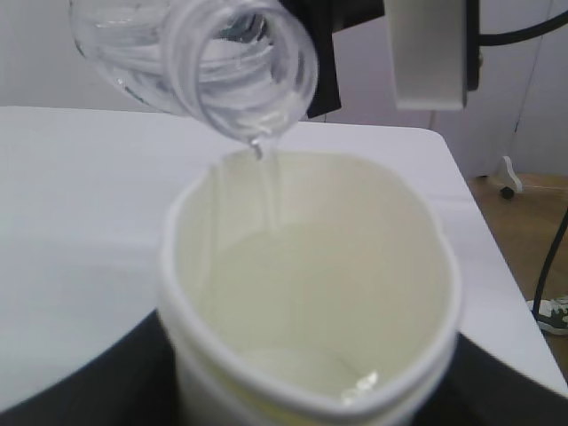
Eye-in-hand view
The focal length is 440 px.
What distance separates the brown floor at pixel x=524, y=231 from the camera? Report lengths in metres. 1.535m
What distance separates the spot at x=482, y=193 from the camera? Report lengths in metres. 1.752m
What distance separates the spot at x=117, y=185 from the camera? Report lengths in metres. 0.409m
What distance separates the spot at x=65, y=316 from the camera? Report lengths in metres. 0.267m
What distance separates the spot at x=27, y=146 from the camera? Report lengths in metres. 0.482m
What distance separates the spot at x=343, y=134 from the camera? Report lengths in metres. 0.527m
